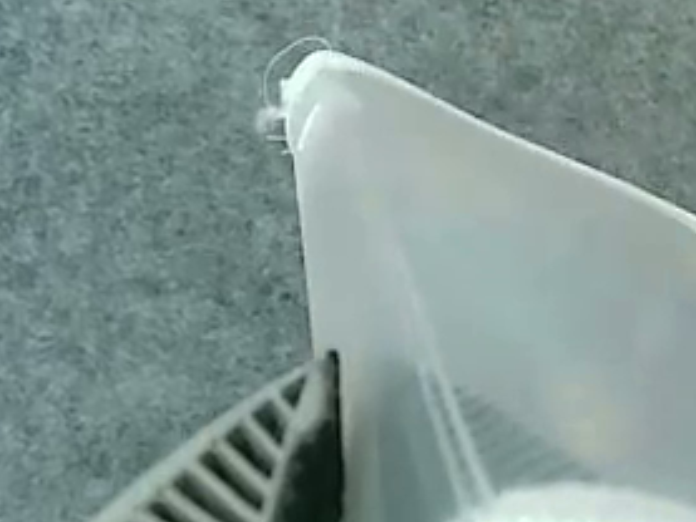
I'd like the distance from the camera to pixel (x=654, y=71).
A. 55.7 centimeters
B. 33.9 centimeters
B
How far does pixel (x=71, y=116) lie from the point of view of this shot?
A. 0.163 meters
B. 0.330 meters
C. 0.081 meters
B
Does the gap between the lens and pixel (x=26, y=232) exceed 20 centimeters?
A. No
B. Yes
B
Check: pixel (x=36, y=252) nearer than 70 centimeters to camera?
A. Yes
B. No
A
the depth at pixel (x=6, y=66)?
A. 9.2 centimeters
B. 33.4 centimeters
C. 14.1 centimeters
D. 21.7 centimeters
B
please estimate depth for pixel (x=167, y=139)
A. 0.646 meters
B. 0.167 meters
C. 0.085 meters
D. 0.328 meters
D
